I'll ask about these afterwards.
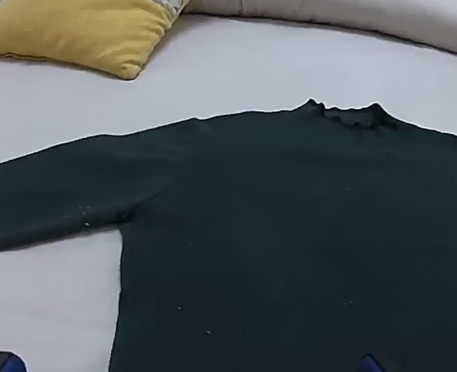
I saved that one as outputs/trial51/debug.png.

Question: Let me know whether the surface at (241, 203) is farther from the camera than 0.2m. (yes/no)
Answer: Yes

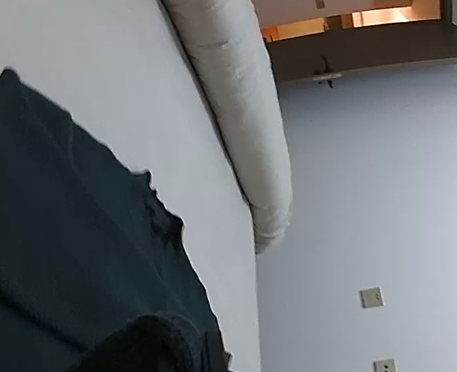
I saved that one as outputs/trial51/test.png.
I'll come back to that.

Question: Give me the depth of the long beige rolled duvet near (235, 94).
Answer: Approximately 0.85m

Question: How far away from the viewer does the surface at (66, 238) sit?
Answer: Approximately 0.28m

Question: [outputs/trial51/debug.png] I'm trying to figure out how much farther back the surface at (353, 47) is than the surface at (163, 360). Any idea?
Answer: Approximately 0.51m

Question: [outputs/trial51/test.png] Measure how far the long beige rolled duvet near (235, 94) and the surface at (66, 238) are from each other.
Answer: Approximately 0.63m

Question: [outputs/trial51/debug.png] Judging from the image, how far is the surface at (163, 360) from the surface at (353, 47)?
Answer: Approximately 0.70m

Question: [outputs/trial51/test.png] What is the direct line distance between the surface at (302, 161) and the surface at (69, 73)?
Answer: Approximately 1.85m

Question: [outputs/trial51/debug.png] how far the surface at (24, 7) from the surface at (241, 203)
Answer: Approximately 0.57m

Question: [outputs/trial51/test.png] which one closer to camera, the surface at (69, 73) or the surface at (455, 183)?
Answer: The surface at (69, 73)

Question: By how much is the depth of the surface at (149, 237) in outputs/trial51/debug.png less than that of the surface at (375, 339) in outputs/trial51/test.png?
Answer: 1.14m

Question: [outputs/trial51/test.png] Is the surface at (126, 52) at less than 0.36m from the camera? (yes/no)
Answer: No

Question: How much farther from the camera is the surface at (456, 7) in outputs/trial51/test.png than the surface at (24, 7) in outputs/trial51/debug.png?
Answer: 1.79m

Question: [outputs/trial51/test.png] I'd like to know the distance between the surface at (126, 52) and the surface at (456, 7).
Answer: Approximately 2.90m

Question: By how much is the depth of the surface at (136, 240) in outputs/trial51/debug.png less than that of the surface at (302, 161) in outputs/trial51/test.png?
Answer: 1.82m

